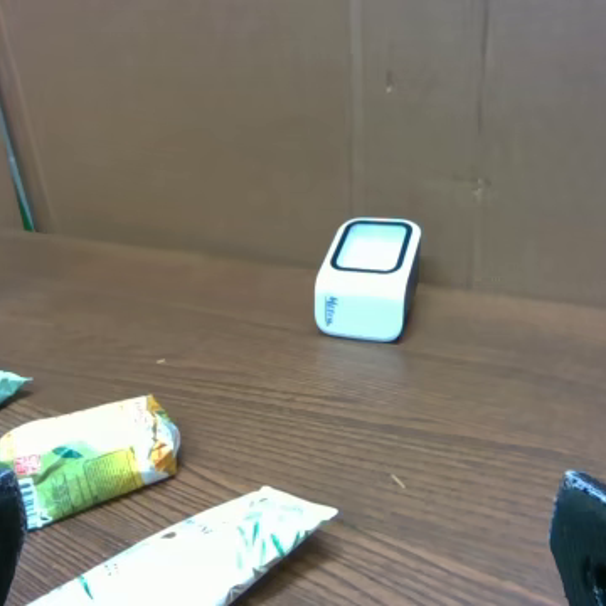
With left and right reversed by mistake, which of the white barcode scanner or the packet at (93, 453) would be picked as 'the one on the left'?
the white barcode scanner
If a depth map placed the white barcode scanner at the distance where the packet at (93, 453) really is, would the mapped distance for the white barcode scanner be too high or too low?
too low
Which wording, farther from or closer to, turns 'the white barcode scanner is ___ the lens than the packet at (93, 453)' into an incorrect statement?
closer to
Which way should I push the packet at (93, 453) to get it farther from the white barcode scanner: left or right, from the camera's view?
left
